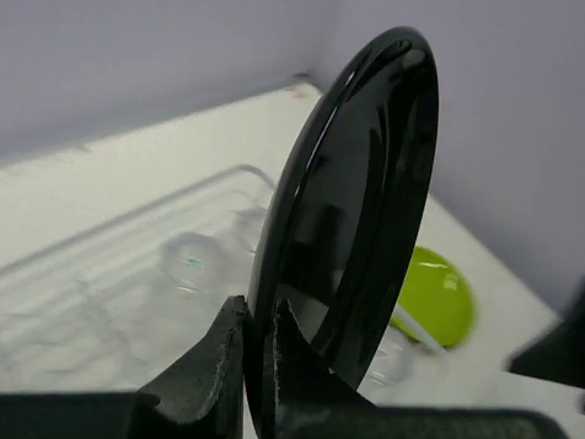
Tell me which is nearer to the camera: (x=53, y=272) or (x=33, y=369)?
(x=33, y=369)

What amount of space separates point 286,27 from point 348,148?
0.693m

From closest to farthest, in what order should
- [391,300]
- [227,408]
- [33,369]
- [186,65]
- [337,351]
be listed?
[227,408] → [337,351] → [391,300] → [33,369] → [186,65]

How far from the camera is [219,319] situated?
119 millimetres

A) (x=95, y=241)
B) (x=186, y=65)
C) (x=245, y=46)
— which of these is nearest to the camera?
(x=95, y=241)

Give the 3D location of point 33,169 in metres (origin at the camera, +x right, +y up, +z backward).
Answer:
(-0.321, 0.062, -0.590)

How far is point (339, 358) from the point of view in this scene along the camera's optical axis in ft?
0.676

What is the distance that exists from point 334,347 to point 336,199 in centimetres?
6.7

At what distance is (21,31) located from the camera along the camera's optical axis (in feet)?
1.645

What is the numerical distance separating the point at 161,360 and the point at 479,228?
0.577 m

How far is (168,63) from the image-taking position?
67.6 centimetres

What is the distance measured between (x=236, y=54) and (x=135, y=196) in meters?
0.292

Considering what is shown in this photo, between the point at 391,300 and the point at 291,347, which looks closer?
the point at 291,347

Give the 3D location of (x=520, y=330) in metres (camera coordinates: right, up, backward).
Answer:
(0.329, -0.160, -0.685)

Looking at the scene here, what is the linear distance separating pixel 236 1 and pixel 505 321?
1.941ft

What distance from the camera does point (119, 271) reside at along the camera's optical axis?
53.8 centimetres

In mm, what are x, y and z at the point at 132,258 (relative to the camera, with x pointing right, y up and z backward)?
(-188, -46, -554)

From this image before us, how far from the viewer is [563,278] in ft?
2.444

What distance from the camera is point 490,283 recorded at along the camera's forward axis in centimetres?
73.0

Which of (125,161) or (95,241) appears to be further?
(125,161)

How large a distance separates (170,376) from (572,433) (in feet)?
2.235

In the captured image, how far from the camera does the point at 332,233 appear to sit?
0.178m

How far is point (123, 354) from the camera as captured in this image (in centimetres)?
47.7
